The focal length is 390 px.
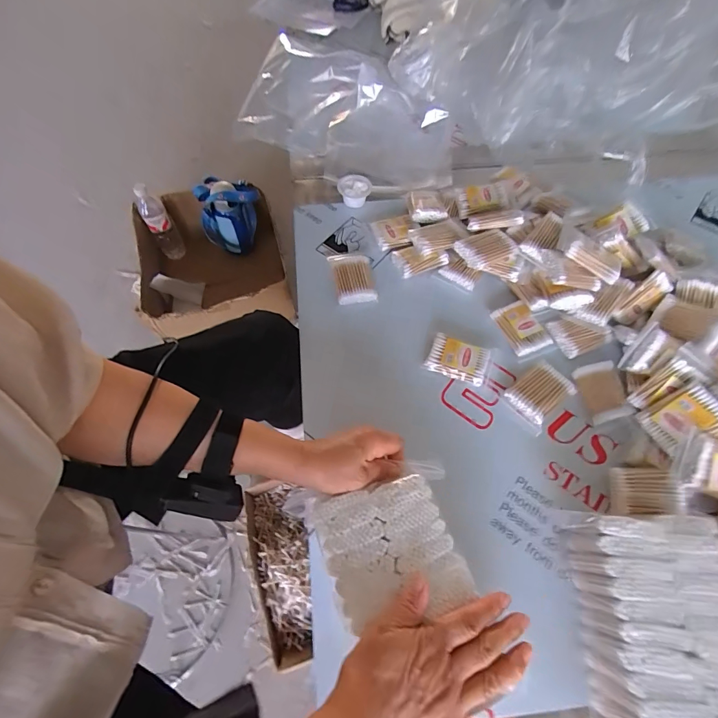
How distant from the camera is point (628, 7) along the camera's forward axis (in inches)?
21.17

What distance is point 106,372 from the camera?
325mm

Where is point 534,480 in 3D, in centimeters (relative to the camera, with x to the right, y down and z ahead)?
(20.4, 14.1, 45.6)

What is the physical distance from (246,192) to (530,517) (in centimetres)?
95.3

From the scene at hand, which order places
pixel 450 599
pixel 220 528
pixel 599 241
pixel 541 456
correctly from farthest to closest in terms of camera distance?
1. pixel 220 528
2. pixel 599 241
3. pixel 541 456
4. pixel 450 599

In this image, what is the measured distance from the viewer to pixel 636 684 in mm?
316

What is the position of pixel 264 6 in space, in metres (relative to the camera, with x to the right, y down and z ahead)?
(-0.229, -0.859, 0.957)

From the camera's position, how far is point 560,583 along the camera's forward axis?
407 mm

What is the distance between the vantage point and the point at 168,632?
744mm

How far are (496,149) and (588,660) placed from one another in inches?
28.18

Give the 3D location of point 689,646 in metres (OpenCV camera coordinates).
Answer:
(0.273, 0.238, 0.325)

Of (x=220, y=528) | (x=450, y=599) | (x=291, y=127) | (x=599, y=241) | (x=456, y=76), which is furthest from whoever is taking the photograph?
(x=220, y=528)

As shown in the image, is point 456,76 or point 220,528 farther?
point 220,528

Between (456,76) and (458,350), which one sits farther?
(456,76)

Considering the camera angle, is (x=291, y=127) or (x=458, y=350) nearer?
(x=458, y=350)

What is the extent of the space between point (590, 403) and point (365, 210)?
0.438 meters

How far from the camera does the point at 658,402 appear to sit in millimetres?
462

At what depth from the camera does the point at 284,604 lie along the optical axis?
724 millimetres

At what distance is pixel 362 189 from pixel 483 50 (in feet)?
0.876

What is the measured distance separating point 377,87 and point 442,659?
33.11 inches

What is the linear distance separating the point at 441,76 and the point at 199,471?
2.269 ft

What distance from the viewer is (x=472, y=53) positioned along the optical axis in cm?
59.7

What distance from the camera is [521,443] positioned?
0.473 meters
